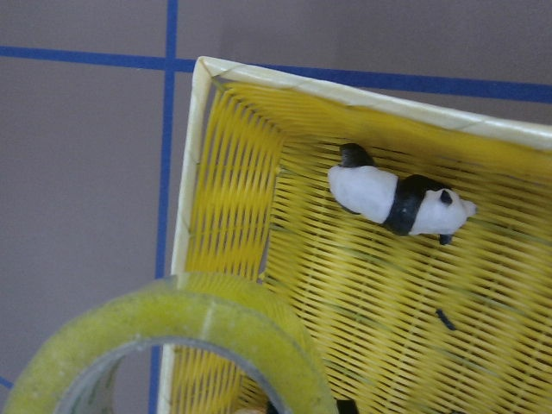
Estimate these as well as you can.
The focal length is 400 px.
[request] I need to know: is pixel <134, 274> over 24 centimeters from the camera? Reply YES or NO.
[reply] YES
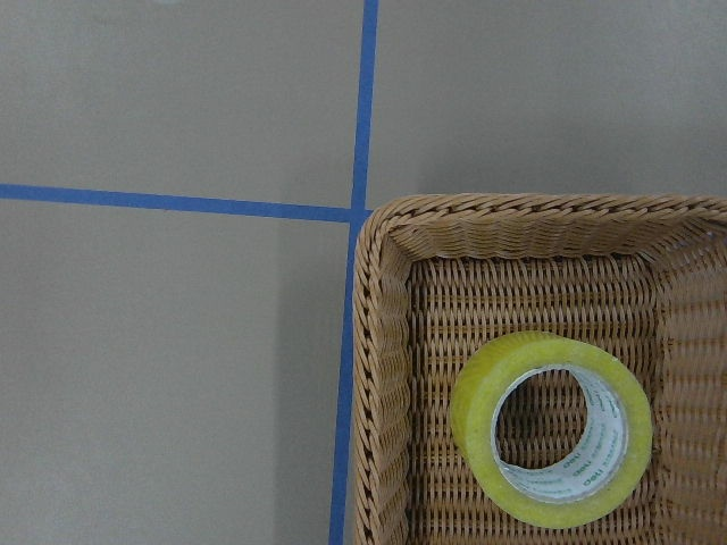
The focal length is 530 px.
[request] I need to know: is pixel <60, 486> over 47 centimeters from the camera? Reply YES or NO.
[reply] NO
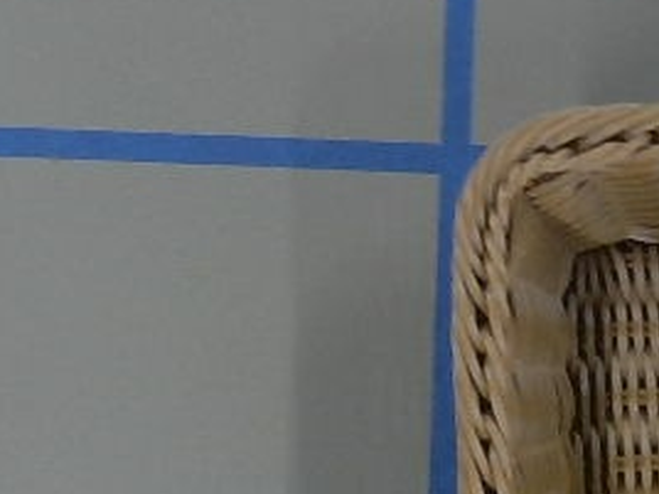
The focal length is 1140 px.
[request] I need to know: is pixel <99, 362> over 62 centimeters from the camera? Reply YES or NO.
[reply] NO
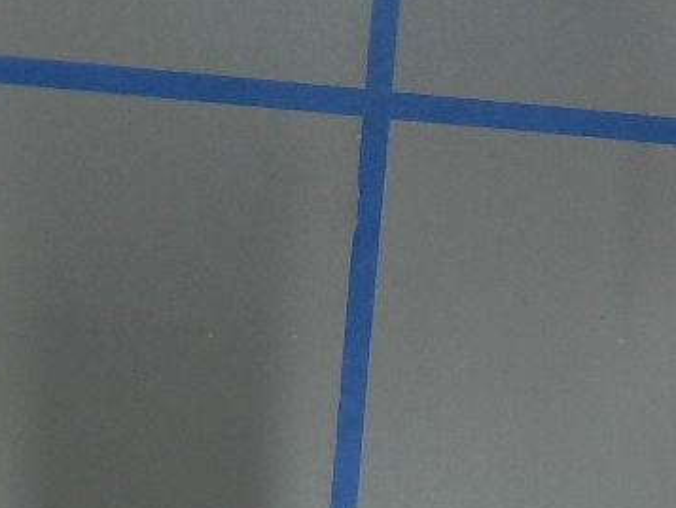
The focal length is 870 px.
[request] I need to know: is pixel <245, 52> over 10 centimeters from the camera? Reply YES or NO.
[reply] YES
